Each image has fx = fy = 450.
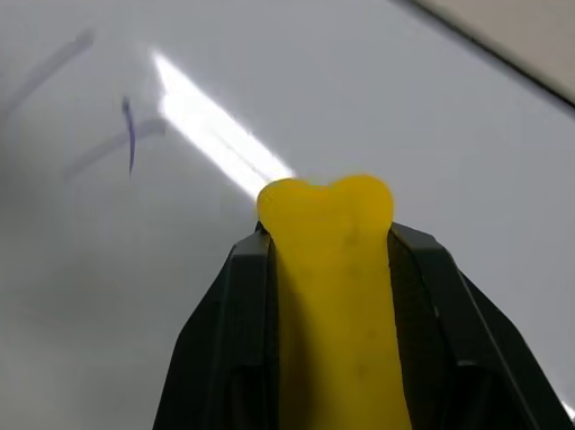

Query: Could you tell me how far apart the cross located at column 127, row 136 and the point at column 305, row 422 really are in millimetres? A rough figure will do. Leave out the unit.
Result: 109
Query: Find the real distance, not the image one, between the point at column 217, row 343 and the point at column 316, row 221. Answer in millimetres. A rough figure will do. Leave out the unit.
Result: 38
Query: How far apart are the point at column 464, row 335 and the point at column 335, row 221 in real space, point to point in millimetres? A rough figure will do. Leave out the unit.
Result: 38
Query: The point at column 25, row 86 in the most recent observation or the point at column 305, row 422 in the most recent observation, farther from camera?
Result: point at column 25, row 86 in the most recent observation
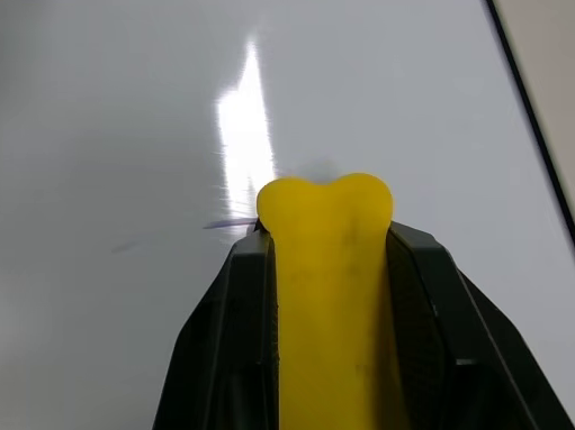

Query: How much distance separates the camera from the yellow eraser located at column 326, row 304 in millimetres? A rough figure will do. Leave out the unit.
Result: 91
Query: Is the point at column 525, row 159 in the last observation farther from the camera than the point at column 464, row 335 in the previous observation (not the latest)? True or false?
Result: True.
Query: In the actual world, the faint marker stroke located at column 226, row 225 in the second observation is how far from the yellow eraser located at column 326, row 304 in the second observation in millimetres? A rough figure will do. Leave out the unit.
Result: 39
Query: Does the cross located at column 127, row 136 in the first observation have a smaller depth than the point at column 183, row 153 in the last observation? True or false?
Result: False.
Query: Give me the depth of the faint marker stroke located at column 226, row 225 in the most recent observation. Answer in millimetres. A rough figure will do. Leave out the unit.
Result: 118
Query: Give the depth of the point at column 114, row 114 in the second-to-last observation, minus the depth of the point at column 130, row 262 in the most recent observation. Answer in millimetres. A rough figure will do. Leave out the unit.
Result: 41
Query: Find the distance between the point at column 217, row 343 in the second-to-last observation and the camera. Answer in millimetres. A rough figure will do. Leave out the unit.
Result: 65
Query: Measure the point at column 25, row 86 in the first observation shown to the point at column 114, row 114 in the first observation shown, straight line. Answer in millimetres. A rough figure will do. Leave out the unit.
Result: 36
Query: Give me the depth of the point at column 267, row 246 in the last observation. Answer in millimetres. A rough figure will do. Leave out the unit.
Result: 89
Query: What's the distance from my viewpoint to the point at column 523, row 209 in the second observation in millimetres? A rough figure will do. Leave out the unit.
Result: 125
